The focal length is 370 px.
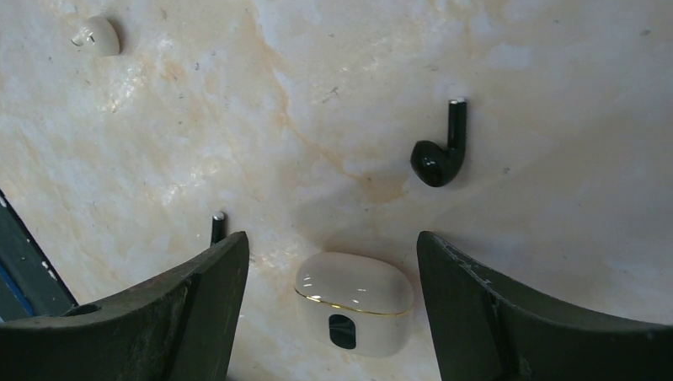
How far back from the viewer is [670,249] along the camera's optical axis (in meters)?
0.117

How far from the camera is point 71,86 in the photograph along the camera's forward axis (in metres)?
0.205

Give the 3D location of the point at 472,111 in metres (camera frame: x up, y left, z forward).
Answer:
(0.028, -0.048, 0.127)

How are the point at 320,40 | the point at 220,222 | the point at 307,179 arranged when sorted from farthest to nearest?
the point at 220,222 > the point at 307,179 > the point at 320,40

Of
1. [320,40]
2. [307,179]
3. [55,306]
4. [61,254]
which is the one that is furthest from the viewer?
[55,306]

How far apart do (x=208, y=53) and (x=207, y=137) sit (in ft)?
0.129

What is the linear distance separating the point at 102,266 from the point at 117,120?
11.6cm

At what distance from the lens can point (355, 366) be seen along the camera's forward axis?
0.192 m

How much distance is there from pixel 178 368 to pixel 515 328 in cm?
7.4

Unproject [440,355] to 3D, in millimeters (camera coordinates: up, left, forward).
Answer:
(-53, -34, 117)

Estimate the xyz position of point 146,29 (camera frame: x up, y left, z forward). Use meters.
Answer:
(0.076, 0.089, 0.170)

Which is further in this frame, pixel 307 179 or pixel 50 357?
pixel 307 179

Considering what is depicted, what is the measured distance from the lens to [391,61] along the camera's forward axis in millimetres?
132

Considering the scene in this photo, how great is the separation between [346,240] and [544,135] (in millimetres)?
90

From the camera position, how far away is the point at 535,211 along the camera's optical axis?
0.130 m

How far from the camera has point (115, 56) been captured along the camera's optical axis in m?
0.184

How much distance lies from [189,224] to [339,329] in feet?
0.346

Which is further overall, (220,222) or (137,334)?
(220,222)

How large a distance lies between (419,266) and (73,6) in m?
0.210

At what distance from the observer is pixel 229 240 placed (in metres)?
0.128

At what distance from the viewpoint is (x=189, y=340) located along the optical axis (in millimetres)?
90

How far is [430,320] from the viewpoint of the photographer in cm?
12.8
